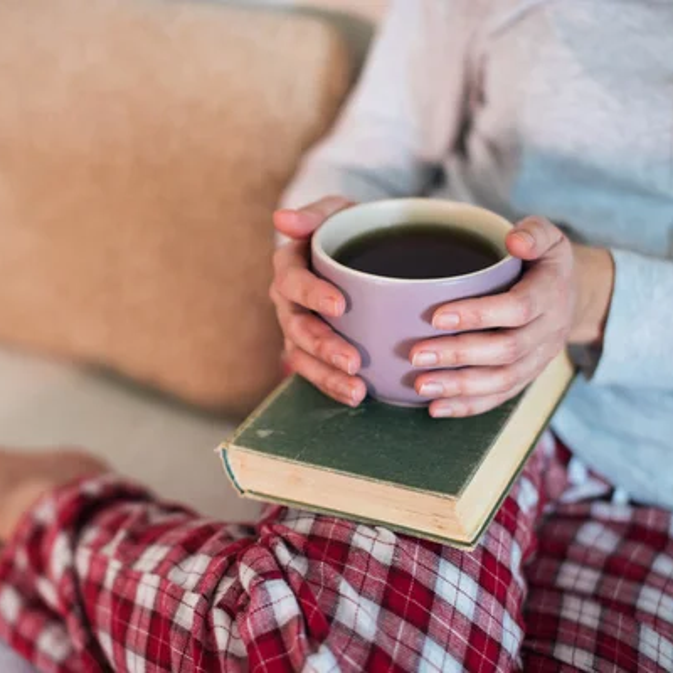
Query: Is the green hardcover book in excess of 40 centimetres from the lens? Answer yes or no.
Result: Yes.
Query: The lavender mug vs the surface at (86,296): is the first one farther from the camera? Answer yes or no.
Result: No.
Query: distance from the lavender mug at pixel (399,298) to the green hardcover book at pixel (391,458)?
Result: approx 7.8 centimetres
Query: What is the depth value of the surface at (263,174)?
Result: 98.4 centimetres, roughly.
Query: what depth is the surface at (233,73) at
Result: I'd say 97.9 centimetres.
